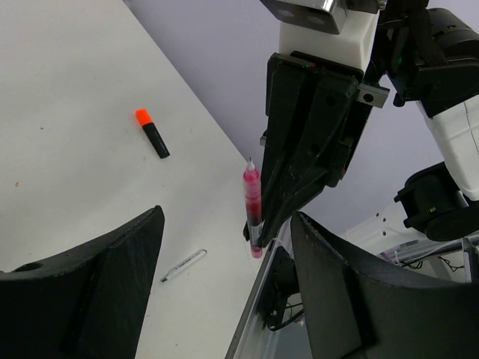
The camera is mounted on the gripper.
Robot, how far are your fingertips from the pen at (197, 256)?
roughly 408mm
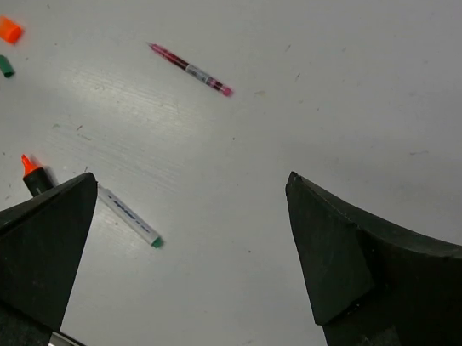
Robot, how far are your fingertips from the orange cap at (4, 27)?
roughly 422mm
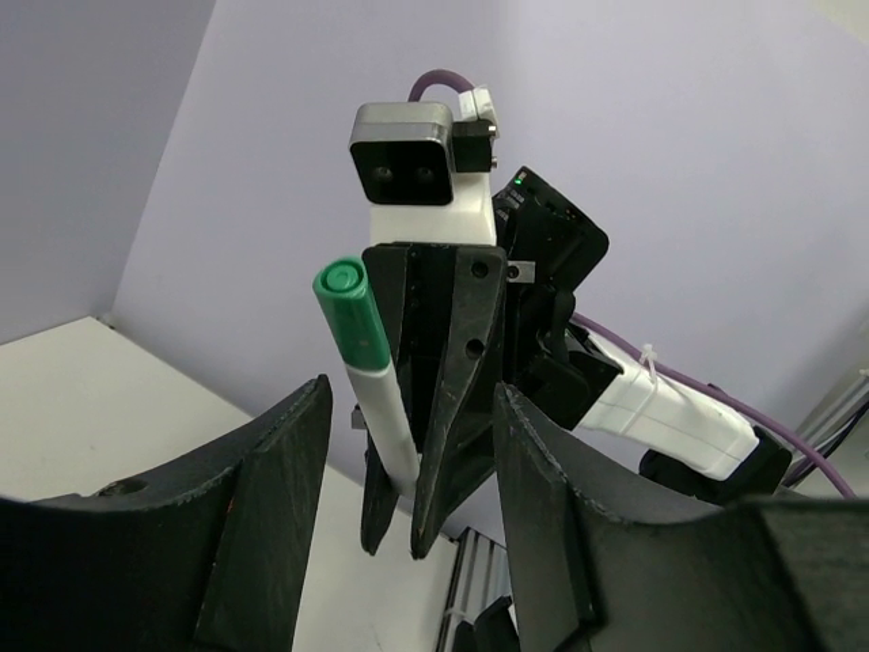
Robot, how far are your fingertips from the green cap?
roughly 48mm
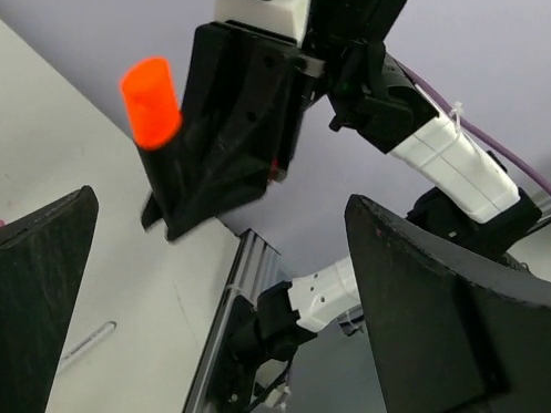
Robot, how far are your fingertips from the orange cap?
roughly 60mm
